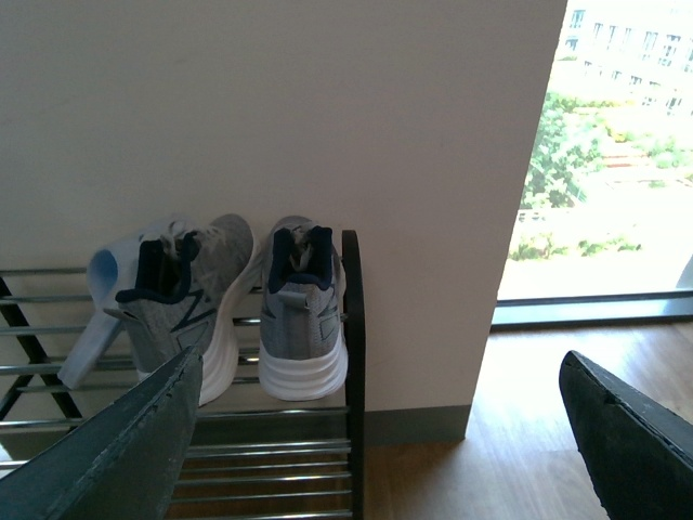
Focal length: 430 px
At what distance from the camera does the point at (x=445, y=210) appear, in m? Roughly 0.606 meters.
i need the depth for the point at (x=366, y=85)
In m, please. Roughly 0.508 meters.
Check if the point at (x=470, y=389) is closer to camera than the point at (x=429, y=163). Answer yes or no. No.
Which is further into the scene, the point at (x=538, y=402) or the point at (x=173, y=20)? The point at (x=538, y=402).
Where along the depth axis is the point at (x=206, y=163), counting from the camera, in m? Roughly 0.546 meters.
